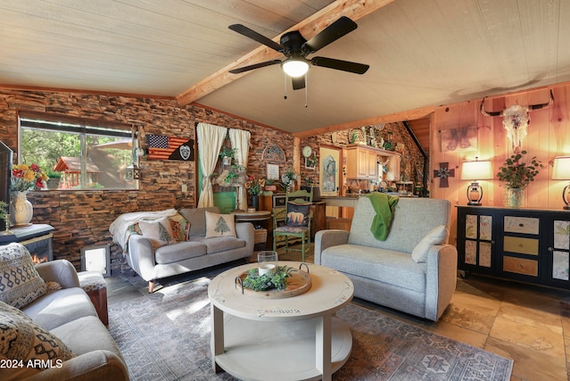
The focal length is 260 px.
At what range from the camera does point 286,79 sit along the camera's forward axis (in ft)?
11.0

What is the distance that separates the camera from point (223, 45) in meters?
2.55

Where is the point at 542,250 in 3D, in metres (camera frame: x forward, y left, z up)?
(2.79, -2.81, -0.65)

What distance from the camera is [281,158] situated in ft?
18.6

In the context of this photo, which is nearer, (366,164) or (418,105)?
(418,105)

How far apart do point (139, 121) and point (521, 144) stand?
208 inches

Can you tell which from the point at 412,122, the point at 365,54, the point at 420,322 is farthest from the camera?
the point at 412,122

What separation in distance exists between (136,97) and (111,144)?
0.77 m

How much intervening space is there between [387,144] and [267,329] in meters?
7.52

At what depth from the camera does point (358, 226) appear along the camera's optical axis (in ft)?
10.4

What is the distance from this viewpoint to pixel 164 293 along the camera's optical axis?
2.84 m

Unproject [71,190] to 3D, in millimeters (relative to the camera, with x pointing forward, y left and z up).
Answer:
(3303, 2764, -1)

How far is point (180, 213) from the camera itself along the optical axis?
3.69 meters

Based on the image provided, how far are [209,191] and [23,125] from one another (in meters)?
2.43

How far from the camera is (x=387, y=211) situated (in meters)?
2.91

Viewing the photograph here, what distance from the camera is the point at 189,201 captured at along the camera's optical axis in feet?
14.2

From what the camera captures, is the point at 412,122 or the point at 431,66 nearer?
the point at 431,66

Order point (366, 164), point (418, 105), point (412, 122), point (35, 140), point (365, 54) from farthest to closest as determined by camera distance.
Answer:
point (412, 122) → point (366, 164) → point (418, 105) → point (35, 140) → point (365, 54)

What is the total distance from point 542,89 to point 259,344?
433cm

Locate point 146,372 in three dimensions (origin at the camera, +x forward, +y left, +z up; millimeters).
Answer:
(1627, 883, -1161)

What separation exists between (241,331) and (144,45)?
262 cm

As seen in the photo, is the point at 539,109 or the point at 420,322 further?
the point at 539,109

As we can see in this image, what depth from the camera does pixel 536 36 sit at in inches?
86.4
